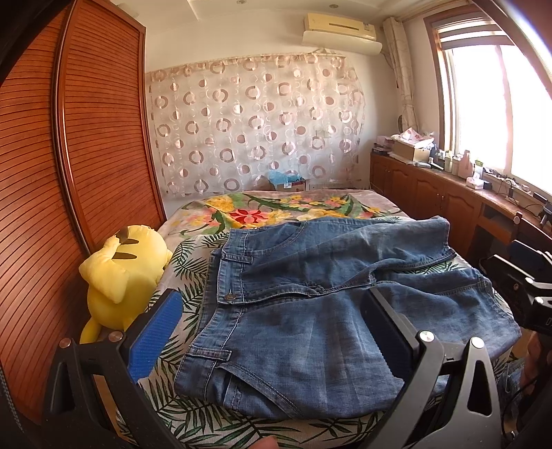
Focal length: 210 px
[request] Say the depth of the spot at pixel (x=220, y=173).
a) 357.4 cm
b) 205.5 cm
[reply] b) 205.5 cm
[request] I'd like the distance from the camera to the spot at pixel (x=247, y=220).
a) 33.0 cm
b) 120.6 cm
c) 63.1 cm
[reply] b) 120.6 cm
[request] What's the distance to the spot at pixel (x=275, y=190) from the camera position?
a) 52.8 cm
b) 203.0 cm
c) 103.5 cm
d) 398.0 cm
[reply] b) 203.0 cm
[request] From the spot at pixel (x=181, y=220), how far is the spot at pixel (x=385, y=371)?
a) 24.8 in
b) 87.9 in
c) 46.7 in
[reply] c) 46.7 in
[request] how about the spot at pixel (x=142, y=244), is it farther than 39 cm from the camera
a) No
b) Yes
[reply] b) Yes
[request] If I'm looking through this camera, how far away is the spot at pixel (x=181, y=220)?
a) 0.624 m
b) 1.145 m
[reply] b) 1.145 m
